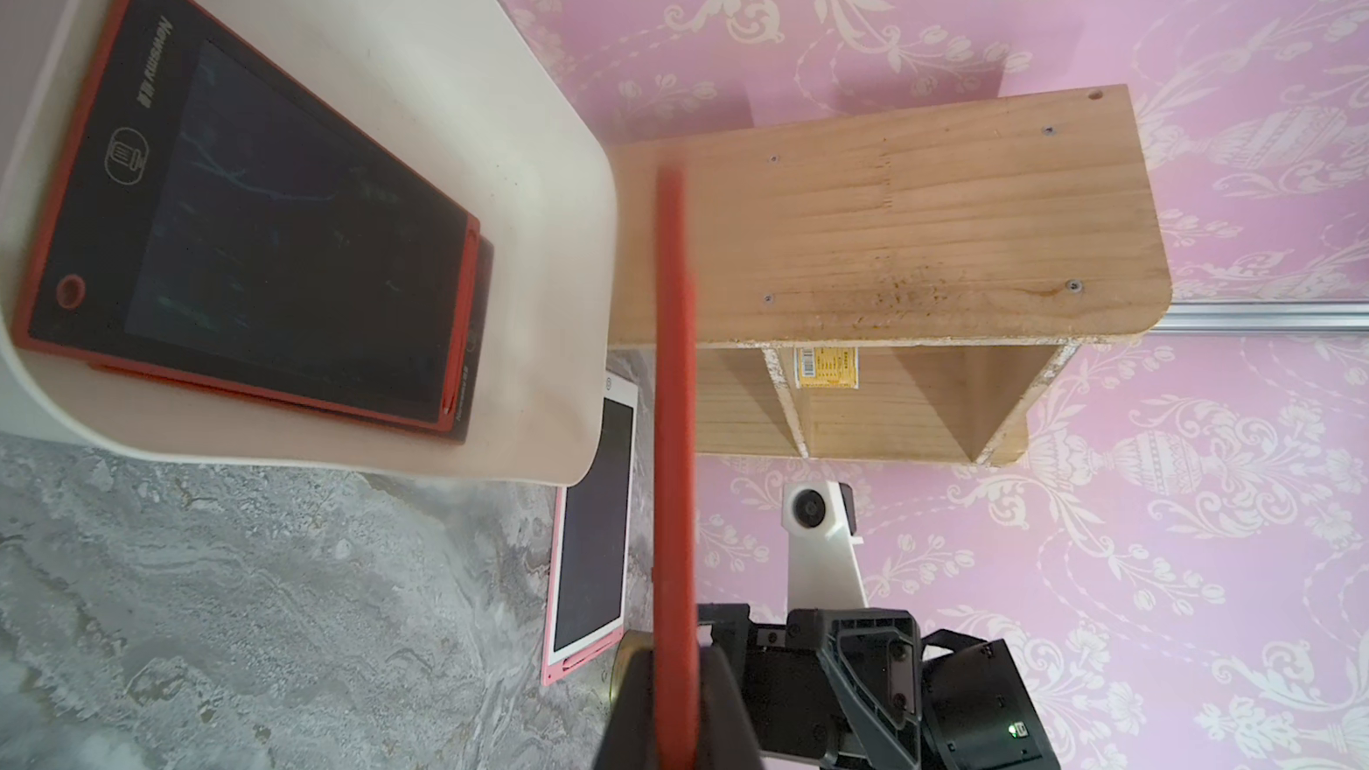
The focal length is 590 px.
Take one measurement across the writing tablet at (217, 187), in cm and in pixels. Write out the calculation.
Actual span ≈ 22.9 cm
Edges: (63, 152), (481, 248)
Span in pixels = √((481 − 63)² + (248 − 152)²) = 429 px
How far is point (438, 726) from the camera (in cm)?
39.9
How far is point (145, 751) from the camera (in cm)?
23.5
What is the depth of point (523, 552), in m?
0.505
